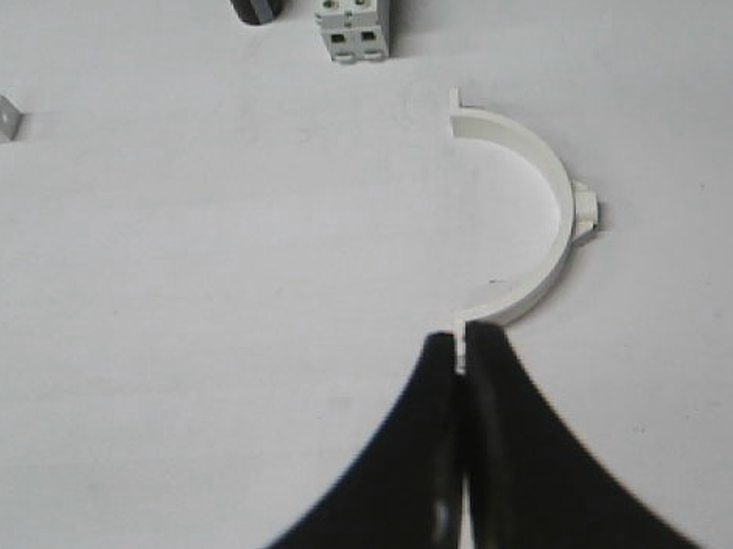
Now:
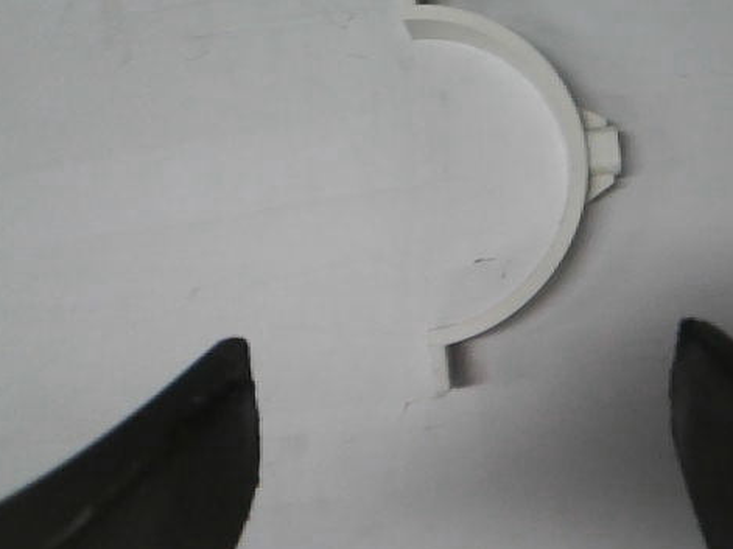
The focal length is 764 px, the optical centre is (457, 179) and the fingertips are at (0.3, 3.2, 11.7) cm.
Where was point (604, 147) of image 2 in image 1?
[585, 202]
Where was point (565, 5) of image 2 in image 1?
[564, 121]
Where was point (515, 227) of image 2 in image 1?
[520, 259]
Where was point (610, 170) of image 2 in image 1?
[590, 217]
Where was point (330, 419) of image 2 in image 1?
[370, 384]
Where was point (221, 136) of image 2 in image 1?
[312, 190]
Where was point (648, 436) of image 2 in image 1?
[614, 409]
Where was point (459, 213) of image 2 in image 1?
[479, 248]
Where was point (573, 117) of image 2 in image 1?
[566, 185]
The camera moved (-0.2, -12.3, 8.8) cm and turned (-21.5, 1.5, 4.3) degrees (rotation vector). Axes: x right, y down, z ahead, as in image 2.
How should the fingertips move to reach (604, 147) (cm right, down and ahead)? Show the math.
Same point in image 1: (585, 202)
Lens distortion: small
Without the rotation = (585, 202) rotated by (21.5, -1.5, -4.3) degrees = (562, -105)
Shift in y = -105 - 147 = -252 px
Pixels from centre = -105 - 179 = -284 px
Depth = (focal length * move down - pixels from centre * move ahead) / shift = (764 * (-12.3) - (-284) * 8.8) / (-252) = (-9397.2 - (-2499.2)) / (-252) = -6898 / (-252) = 27.4 cm
Right of the camera = (x - centre x) * depth / focal length = (604 - 457) * 27.4 / 764 = 5.3 cm
Down from the camera = (y - centre y) * depth / focal length = (147 - 179) * 27.4 / 764 = -1.1 cm
From the fingertips = (right, down, depth) - fingertips = (5.3, -1.1, 27.4) - (0.3, 3.2, 11.7) = (5.0, -4.3, 15.7) cm
Would the fingertips close on that exact spot? no
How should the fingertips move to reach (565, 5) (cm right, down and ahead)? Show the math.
Same point in image 1: (564, 121)
Lens distortion: small
Without the rotation = (564, 121) rotated by (21.5, -1.5, -4.3) degrees = (537, -198)
Shift in y = -198 - 5 = -203 px
Pixels from centre = -198 - 179 = -377 px
Depth = (focal length * move down - pixels from centre * move ahead) / shift = (764 * (-12.3) - (-377) * 8.8) / (-203) = (-9397.2 - (-3317.6)) / (-203) = -6079.6 / (-203) = 29.9 cm
Right of the camera = (x - centre x) * depth / focal length = (565 - 457) * 29.9 / 764 = 4.2 cm
Down from the camera = (y - centre y) * depth / focal length = (5 - 179) * 29.9 / 764 = -6.8 cm
From the fingertips = (right, down, depth) - fingertips = (4.2, -6.8, 29.9) - (0.3, 3.2, 11.7) = (3.9, -10.0, 18.2) cm
Would the fingertips close on that exact spot? no
